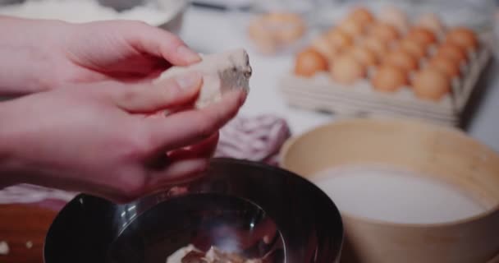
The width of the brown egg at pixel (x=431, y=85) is 4.1 centimetres.
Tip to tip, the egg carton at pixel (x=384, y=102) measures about 25.6 centimetres.
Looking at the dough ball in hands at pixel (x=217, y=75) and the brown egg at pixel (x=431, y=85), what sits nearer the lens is the dough ball in hands.
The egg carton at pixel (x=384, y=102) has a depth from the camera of 110.2 centimetres.
